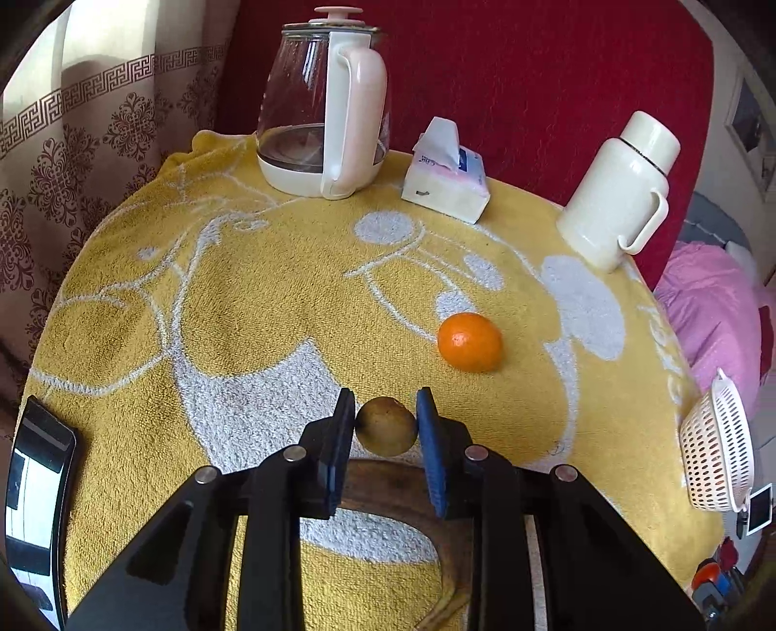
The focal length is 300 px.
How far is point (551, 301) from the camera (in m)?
0.26
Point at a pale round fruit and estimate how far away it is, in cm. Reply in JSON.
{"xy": [386, 428], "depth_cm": 11.4}
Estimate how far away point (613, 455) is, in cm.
17.3
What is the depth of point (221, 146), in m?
0.27
